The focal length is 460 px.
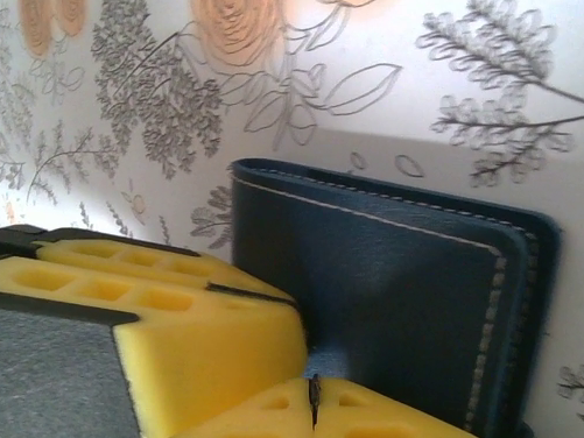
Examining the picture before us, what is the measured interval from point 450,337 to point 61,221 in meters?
0.222

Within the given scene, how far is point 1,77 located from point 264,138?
0.223 metres

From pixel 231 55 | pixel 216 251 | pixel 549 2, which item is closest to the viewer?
pixel 549 2

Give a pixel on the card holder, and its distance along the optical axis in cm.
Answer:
(409,287), 8.3 cm

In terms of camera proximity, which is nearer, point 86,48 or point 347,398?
point 347,398

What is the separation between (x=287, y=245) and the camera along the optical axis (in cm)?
10.3

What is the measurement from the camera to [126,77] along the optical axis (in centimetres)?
17.0

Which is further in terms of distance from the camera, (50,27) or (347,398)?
(50,27)

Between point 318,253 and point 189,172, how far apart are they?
71 mm

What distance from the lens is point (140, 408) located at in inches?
2.94

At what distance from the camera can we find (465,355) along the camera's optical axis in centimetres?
7.8

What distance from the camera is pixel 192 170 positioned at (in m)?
0.151

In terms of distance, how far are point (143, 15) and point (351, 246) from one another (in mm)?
116

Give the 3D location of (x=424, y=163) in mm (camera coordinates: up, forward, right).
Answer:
(11, 93, 27)

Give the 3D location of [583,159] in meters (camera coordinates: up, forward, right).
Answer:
(0.010, 0.073, 0.048)

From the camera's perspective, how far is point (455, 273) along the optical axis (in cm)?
7.7

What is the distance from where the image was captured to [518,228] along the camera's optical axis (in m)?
0.076

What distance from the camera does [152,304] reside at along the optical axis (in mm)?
89
